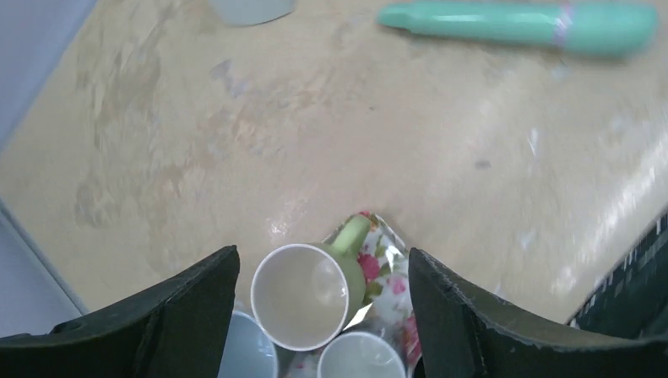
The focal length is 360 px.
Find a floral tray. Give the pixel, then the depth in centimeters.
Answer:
(394, 279), 35.4 centimeters

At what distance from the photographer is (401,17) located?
35.7 centimetres

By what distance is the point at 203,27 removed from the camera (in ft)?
1.486

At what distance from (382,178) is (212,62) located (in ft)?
0.831

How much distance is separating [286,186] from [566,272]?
0.284 metres

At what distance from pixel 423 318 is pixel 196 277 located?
0.072 meters

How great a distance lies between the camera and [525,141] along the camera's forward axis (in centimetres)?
33.9

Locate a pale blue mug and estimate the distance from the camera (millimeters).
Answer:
(247,359), 301 millimeters

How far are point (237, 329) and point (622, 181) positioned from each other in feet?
1.185

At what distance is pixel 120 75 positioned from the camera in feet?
1.580

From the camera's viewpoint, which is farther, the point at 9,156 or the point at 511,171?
the point at 9,156

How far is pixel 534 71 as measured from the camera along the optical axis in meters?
0.343

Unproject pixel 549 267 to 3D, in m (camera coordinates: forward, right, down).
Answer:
(0.322, 0.196, 0.072)

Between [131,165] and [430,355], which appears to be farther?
[131,165]

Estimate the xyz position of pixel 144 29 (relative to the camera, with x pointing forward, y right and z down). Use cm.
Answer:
(47.9, -24.7, -20.9)

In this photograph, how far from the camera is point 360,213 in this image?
1.197 ft

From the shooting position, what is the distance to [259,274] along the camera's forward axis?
29.0 centimetres

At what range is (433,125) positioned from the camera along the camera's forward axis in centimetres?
36.4

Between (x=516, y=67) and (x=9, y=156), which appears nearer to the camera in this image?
(x=516, y=67)

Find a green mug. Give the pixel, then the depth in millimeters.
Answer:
[300, 296], 301 millimeters

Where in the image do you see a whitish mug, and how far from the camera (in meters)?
[361, 365], 0.299 meters
